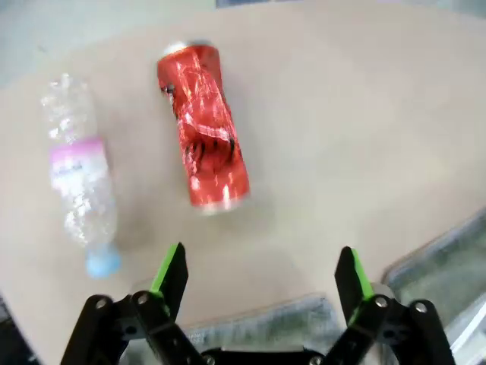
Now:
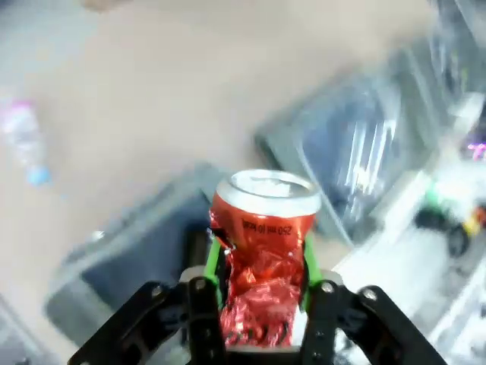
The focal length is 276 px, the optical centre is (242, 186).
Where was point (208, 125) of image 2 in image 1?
hidden
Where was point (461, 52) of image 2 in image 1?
out of view
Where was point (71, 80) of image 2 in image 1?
hidden
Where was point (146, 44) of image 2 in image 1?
[317, 119]
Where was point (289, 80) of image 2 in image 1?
[442, 223]
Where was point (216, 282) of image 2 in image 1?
on the gripper
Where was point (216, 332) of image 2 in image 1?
on the gripper
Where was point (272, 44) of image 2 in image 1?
[447, 173]
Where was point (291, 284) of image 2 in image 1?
moved
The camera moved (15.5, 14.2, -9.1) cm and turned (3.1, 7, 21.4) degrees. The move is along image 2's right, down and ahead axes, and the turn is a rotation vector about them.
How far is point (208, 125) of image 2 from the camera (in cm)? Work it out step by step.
Same point in image 1: hidden, so can't triangulate
Estimated depth ≈ 38.6 cm
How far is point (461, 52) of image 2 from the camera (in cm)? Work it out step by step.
Same point in image 1: out of view, so can't triangulate
Estimated depth ≈ 50.4 cm
